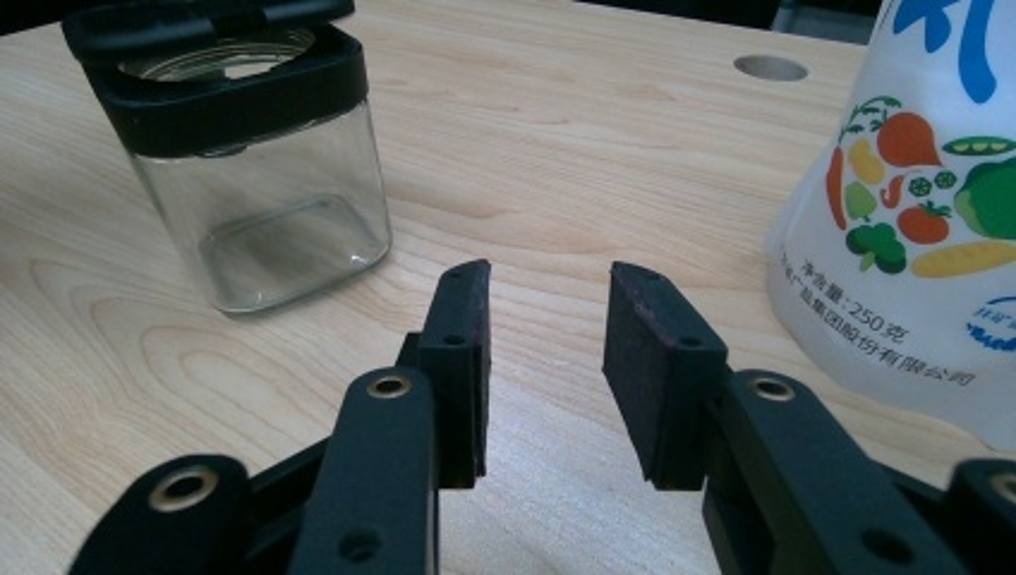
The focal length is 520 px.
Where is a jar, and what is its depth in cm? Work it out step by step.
Position in the image: (238, 113)
Endpoints: (141, 181), (375, 145)
Apparent span = √((375 − 141)² + (181 − 145)²) = 237 px
Actual span ≈ 7.0 cm
Distance from the camera = focal length × actual span ÷ apparent span = 520 × 7.0 ÷ 237 = 15.4 cm
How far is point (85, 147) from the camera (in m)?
0.28
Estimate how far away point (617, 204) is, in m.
0.24
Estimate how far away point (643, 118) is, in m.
0.31
